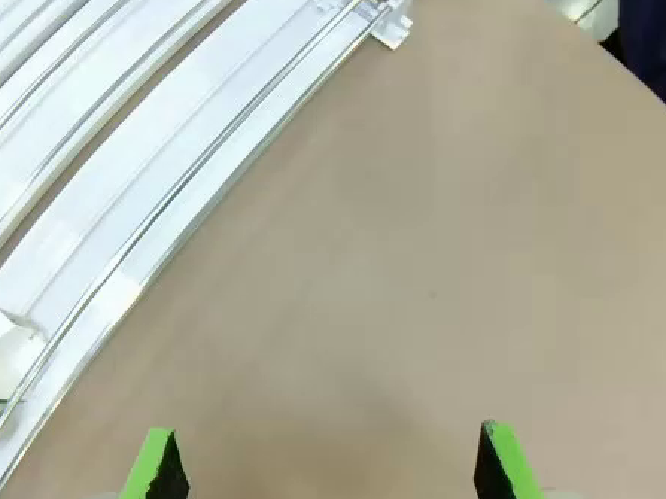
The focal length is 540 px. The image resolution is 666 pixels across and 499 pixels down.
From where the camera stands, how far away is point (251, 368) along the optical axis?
0.246 meters

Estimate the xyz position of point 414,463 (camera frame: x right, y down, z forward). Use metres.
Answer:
(0.040, 0.104, 0.247)

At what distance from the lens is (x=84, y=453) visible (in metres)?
0.224

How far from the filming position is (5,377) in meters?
0.192

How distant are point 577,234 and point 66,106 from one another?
0.952ft

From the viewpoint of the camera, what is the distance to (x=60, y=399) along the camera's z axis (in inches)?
8.84

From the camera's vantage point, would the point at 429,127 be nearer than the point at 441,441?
No

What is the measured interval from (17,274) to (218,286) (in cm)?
10.1

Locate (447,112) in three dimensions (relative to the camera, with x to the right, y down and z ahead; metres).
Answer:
(0.064, -0.077, 0.293)

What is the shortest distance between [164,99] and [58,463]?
0.620ft

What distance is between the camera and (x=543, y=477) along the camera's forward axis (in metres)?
0.255

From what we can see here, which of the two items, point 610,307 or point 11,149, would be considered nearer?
point 11,149

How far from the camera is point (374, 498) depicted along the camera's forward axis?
9.48 inches

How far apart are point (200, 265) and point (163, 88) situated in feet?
0.314

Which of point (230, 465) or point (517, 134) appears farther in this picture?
point (517, 134)

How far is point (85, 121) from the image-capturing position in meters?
0.240

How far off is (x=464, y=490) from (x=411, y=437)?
0.041 m

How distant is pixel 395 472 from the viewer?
0.245 meters

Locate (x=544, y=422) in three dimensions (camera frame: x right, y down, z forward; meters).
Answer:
(0.112, 0.091, 0.262)

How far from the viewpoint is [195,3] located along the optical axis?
281 mm

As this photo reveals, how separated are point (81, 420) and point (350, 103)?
212 millimetres
